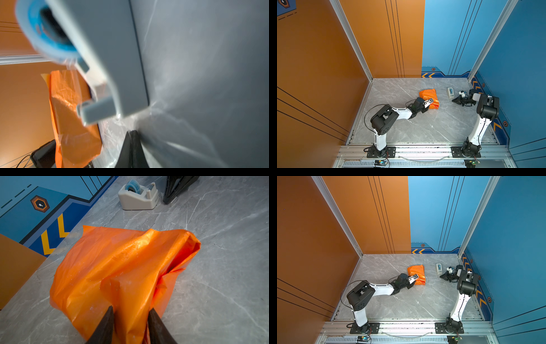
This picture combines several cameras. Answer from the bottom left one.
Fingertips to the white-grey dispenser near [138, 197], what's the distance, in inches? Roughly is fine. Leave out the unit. 11
